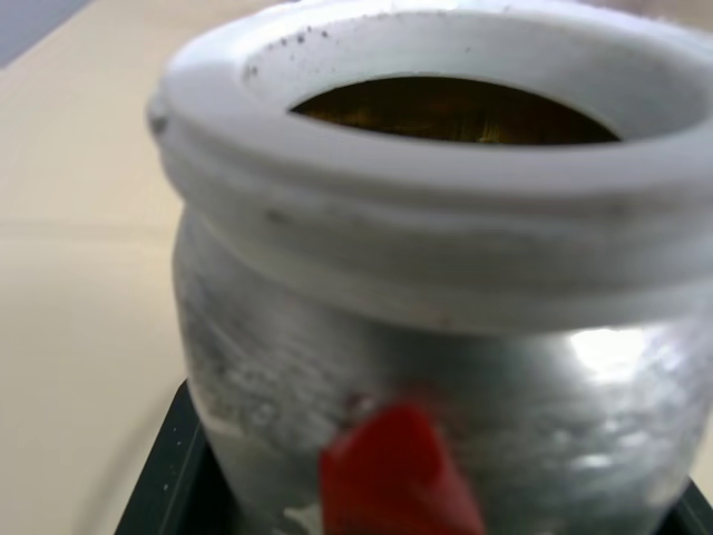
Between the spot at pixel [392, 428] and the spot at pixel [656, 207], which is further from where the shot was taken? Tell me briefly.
The spot at pixel [656, 207].

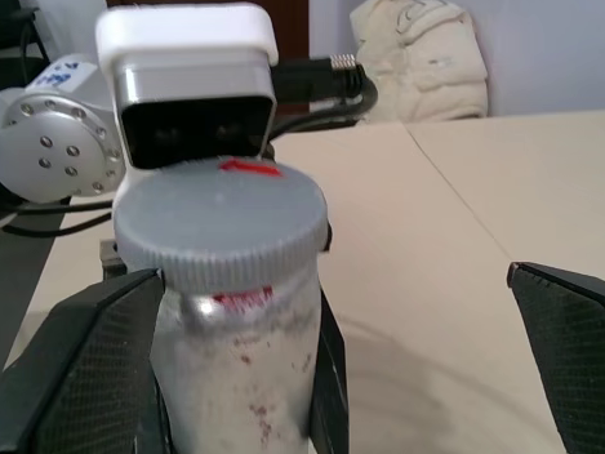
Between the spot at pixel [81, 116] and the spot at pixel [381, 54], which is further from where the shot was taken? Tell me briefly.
The spot at pixel [381, 54].

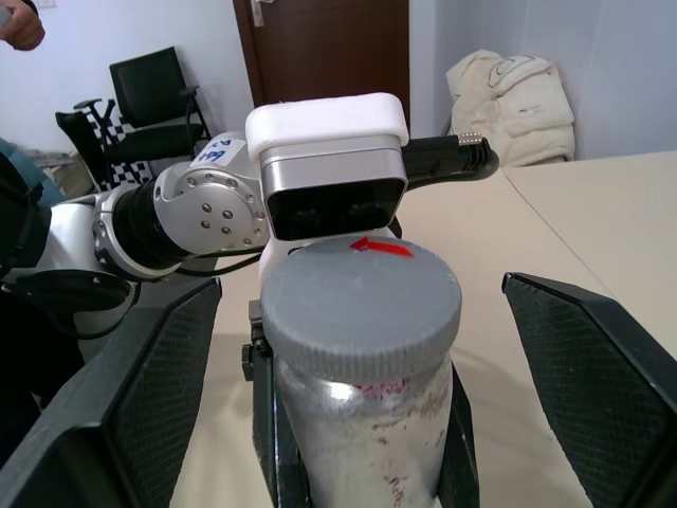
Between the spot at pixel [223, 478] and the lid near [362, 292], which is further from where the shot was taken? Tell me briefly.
The spot at pixel [223, 478].

